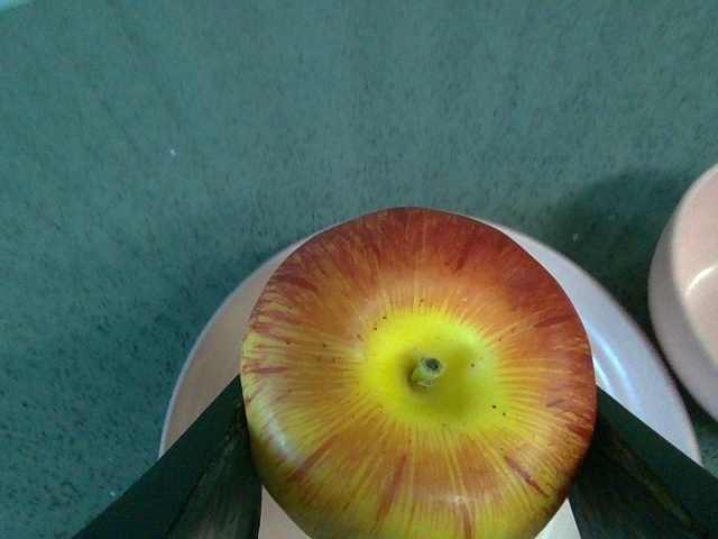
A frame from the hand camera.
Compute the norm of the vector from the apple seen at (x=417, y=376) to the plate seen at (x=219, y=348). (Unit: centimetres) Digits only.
13.2
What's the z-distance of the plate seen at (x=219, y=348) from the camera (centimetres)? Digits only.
18.9
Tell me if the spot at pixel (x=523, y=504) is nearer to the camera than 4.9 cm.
Nope.
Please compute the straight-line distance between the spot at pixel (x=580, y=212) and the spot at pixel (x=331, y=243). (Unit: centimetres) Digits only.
19.9
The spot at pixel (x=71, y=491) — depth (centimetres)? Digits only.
19.2
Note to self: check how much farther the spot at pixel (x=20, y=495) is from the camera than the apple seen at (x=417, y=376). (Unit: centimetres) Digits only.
11.6
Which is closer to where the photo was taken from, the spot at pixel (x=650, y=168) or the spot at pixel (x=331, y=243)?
spot at pixel (x=331, y=243)
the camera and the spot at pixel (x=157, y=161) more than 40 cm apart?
Nope.
